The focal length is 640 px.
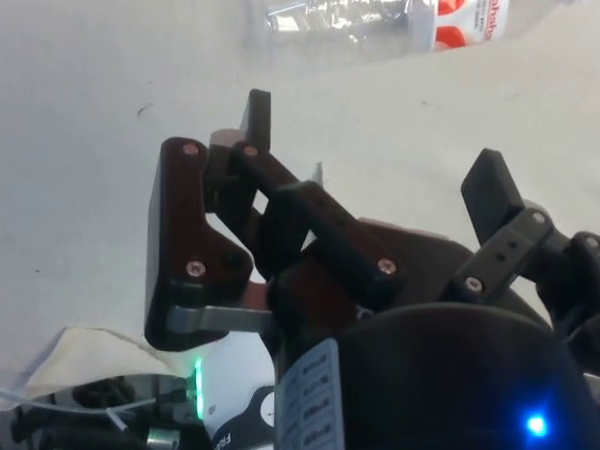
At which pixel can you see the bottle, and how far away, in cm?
(417, 11), 40.8 cm

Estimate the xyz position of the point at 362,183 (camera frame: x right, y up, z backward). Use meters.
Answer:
(0.056, 0.037, -0.581)

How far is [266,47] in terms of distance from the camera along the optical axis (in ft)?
1.556

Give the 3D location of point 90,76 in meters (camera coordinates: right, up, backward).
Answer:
(-0.154, 0.109, -0.472)

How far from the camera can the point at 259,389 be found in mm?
606

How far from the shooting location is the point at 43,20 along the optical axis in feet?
1.439

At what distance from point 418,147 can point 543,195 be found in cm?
15.0

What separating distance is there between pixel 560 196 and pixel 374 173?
0.630ft

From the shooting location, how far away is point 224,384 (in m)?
0.627

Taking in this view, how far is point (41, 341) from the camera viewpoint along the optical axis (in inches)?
26.51

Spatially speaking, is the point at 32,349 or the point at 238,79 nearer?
the point at 238,79

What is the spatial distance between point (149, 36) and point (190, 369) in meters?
0.358

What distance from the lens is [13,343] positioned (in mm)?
670

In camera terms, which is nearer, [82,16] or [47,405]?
[82,16]

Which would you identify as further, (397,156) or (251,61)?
(397,156)

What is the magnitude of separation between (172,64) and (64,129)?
0.102m

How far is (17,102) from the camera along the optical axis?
0.479m

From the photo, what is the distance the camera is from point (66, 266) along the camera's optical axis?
603mm
